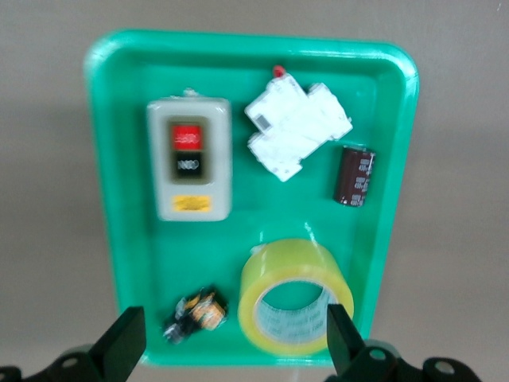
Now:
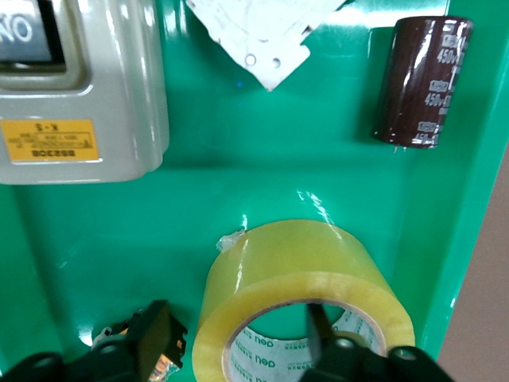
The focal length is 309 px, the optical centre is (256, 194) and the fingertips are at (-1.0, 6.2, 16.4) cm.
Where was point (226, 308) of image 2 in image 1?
[257, 282]
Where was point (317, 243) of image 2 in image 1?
[305, 250]
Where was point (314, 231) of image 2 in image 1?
[303, 244]
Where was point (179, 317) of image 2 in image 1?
[223, 293]
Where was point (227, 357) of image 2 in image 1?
[256, 309]
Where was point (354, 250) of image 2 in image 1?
[324, 254]
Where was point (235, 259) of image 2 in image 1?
[261, 258]
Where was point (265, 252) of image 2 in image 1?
[277, 254]
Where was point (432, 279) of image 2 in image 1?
[366, 272]
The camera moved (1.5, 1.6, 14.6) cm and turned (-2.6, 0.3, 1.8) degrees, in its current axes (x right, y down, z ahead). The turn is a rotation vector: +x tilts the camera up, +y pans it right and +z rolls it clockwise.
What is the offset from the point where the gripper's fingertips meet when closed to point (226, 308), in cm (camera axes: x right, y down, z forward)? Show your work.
Match in image 1: (257, 282)
Lens distortion: small
Without the rotation = (257, 282) rotated by (2.6, -0.3, -1.8) degrees = (258, 267)
Disparity in y = 267 − 308 = -41 px
Pixels from centre = 267 − 194 = 73 px
Depth = (focal length × move down − pixels from centre × move ahead) / disparity = (309 × 1.6 − 73 × 14.6) / (-41) = (494.4 − 1065.8) / (-41) = -571.4 / (-41) = 13.9 cm
Right of the camera = (x − centre x) × depth / focal length = (226 − 256) × 13.9 / 309 = -1.3 cm
Down from the camera = (y − centre y) × depth / focal length = (308 − 194) × 13.9 / 309 = 5.1 cm
Offset = (right, down, depth) − fingertips = (-1.3, 5.1, 13.9) − (-1.0, 6.2, 16.4) = (-0.3, -1.1, -2.5) cm
Is that point where the fingertips would close? maybe
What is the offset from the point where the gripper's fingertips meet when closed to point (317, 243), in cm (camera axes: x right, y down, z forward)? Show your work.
Match in image 1: (305, 250)
Lens distortion: small, but the parallax is too slight for a reliable depth
Depth ≈ 15.6 cm
Right of the camera = (x − centre x) × depth / focal length = (317 − 256) × 15.6 / 309 = 3.1 cm
Down from the camera = (y − centre y) × depth / focal length = (243 − 194) × 15.6 / 309 = 2.5 cm
Offset = (right, down, depth) − fingertips = (3.1, 2.5, 15.6) − (-1.0, 6.2, 16.4) = (4.1, -3.7, -0.8) cm
Is that point where the fingertips would close? no
